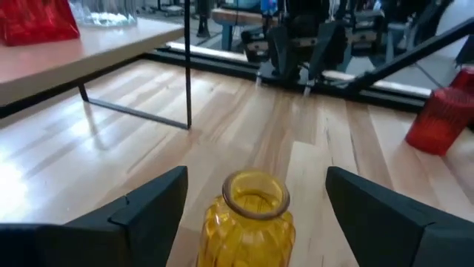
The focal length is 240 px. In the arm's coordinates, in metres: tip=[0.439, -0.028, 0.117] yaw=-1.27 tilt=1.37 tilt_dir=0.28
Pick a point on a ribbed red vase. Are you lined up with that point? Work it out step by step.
Ribbed red vase: at (441, 121)
Going straight down, the gripper lands at: (253, 214)
Error right in the image ≈ 0.295 m
Error up in the image ≈ 0.226 m
Image right, in the arm's axes = (cos(yaw), sin(yaw)) = (cos(-1.27), sin(-1.27)) = (0.296, -0.955)
Image up, in the arm's axes = (-sin(yaw), cos(yaw)) = (0.955, 0.296)
Move = error right × image right + error up × image up = 0.295 × (0.296, -0.955) + 0.226 × (0.955, 0.296) = (0.303, -0.215) m
New position = tip + move = (0.439, -0.028) + (0.303, -0.215) = (0.742, -0.243) m
Length of the move = √(0.303² + (-0.215)²) = 0.372 m
Lined up (within 0.02 m)? 0.372 ≥ 0.02, so no
